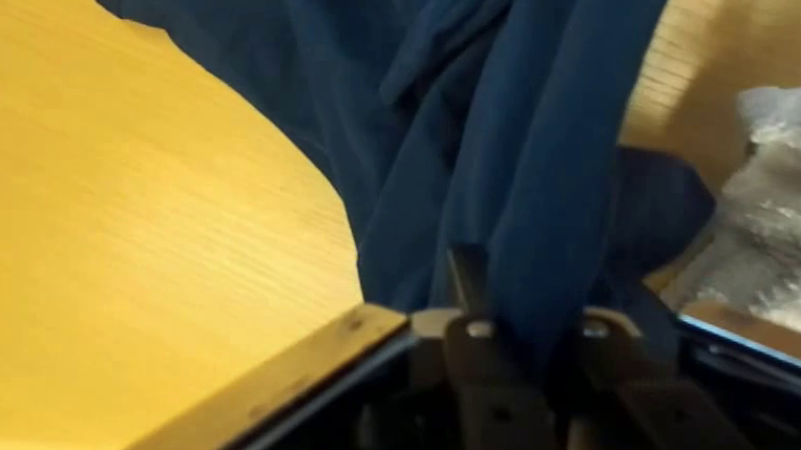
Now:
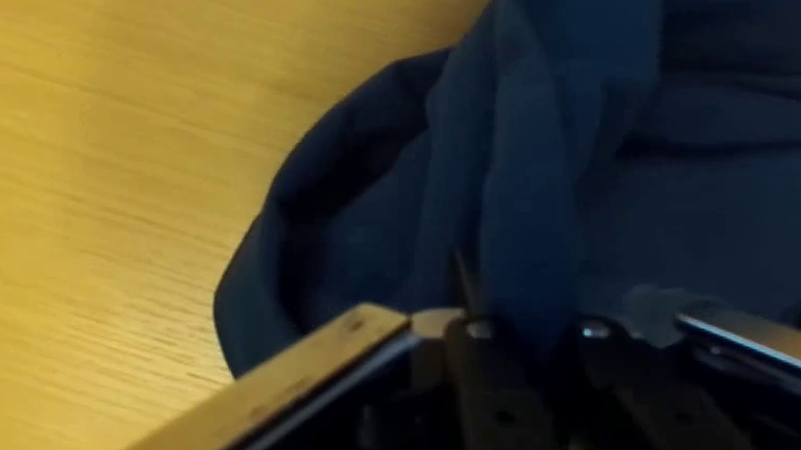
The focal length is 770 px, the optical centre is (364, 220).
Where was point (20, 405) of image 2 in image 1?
[13, 166]
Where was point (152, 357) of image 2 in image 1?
[97, 137]
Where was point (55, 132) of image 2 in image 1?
out of view
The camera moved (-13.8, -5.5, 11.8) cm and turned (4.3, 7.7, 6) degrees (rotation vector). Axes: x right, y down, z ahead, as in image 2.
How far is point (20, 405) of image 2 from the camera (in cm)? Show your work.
Same point in image 1: (13, 166)
Lens distortion: small
Without the rotation = (13, 166) rotated by (-4.3, -7.7, -6) degrees = (-122, 267)
Disparity in x = -122 - 20 = -142 px
Pixels from centre = -122 - 364 = -486 px
Depth = (focal length * move right - pixels from centre * move ahead) / disparity = (770 * (-13.8) - (-486) * 11.8) / (-142) = (-10626 - (-5734.8)) / (-142) = -4891.2 / (-142) = 34.4 cm
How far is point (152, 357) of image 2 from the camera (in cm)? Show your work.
Same point in image 1: (97, 137)
Lens distortion: small
Without the rotation = (97, 137) rotated by (-4.3, -7.7, -6) degrees = (-29, 227)
Disparity in x = -29 - 152 = -181 px
Pixels from centre = -29 - 364 = -393 px
Depth = (focal length * move right - pixels from centre * move ahead) / disparity = (770 * (-13.8) - (-393) * 11.8) / (-181) = (-10626 - (-4637.4)) / (-181) = -5988.6 / (-181) = 33.1 cm
